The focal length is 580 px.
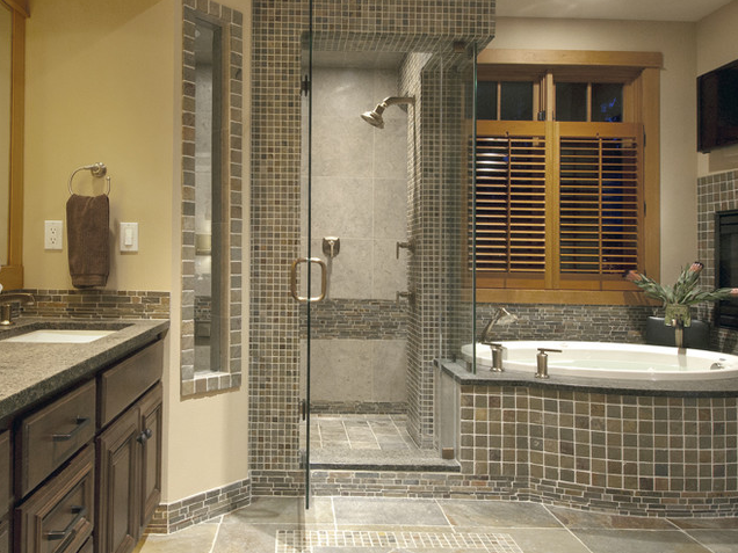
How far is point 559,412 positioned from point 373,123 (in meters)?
1.80

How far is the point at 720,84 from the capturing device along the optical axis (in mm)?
3627

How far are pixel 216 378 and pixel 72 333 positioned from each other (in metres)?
0.61

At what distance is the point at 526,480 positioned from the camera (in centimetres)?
268

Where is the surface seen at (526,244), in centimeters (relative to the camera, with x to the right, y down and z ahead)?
(97, -20, 376)

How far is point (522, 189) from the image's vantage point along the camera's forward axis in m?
3.76

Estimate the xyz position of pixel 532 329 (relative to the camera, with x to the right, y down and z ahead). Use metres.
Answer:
(1.01, 0.34, 3.72)

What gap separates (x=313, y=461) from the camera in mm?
2727

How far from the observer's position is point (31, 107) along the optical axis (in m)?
2.20

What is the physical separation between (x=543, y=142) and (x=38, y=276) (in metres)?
3.00

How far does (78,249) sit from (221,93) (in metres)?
0.90

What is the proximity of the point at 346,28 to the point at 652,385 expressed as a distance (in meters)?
2.10

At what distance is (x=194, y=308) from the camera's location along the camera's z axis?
7.55 feet

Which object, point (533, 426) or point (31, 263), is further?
point (533, 426)

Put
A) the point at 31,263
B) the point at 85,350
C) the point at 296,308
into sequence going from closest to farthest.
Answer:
the point at 85,350, the point at 31,263, the point at 296,308

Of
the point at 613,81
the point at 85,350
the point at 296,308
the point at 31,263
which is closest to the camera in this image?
the point at 85,350

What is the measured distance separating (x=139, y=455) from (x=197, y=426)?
0.50 meters

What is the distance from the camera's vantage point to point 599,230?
382 centimetres

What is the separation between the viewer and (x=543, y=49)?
377 centimetres

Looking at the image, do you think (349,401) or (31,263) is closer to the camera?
(31,263)

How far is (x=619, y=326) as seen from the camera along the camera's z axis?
3775 mm

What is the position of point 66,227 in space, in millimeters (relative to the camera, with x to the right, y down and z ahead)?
(-1207, -195, 2197)
